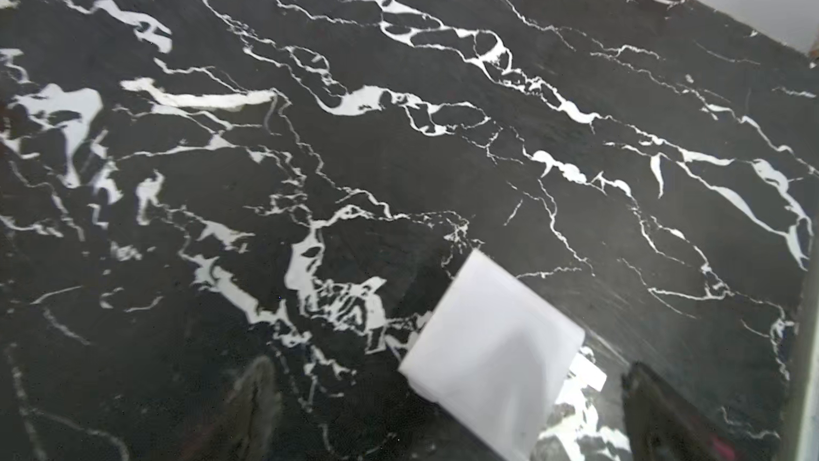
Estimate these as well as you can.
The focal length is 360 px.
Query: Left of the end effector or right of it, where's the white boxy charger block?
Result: right
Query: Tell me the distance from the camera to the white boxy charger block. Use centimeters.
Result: 12 centimetres
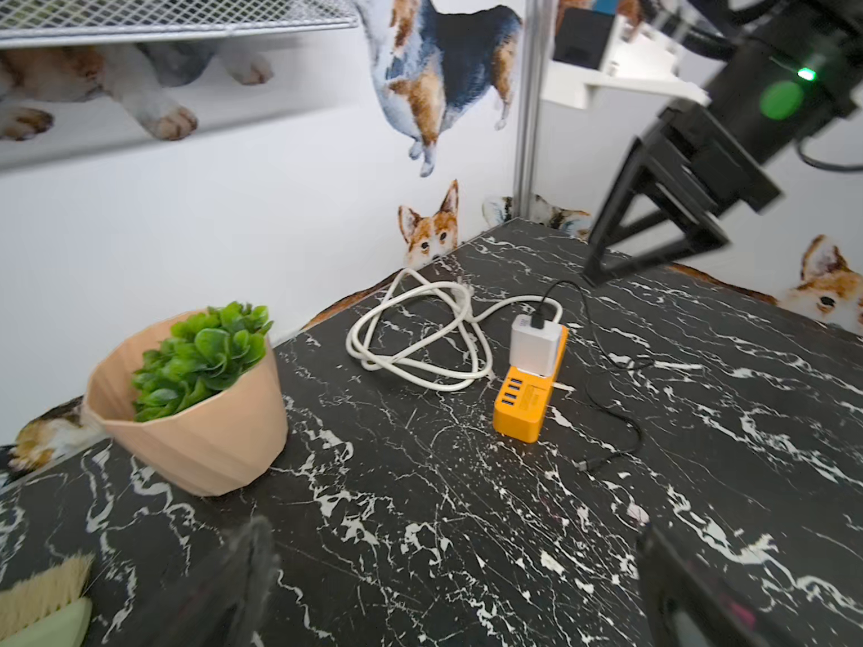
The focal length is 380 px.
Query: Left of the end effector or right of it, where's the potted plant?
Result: left
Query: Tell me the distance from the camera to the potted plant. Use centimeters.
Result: 29 centimetres
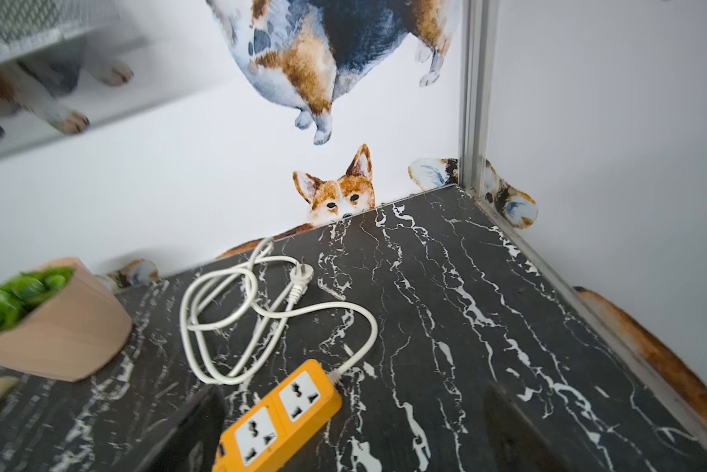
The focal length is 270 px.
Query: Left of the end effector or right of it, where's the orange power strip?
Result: left
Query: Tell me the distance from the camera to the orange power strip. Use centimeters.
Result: 25 centimetres
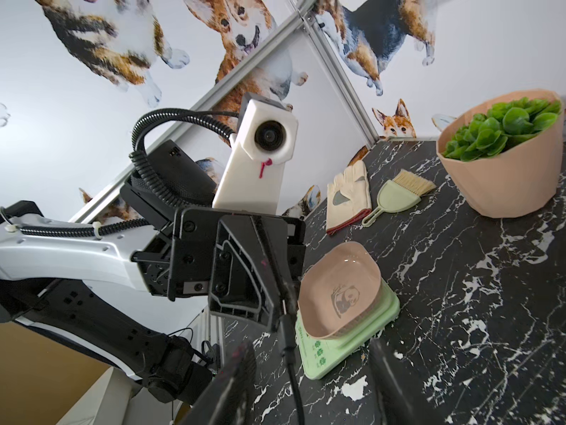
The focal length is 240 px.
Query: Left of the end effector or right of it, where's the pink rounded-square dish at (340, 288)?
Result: right
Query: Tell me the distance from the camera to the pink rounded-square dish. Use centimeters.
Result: 42 centimetres
